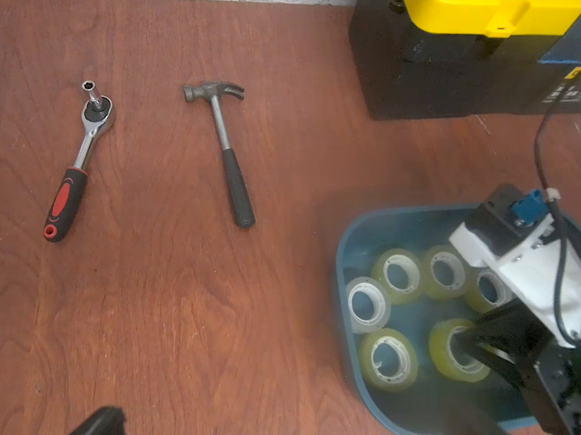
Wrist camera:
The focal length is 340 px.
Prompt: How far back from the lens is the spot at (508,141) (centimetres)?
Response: roughly 44 centimetres

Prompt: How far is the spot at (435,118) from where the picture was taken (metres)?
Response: roughly 0.43 metres

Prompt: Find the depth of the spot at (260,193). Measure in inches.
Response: roughly 14 inches

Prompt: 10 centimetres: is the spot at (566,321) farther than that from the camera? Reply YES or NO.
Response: YES

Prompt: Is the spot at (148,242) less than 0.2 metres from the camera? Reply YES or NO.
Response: NO

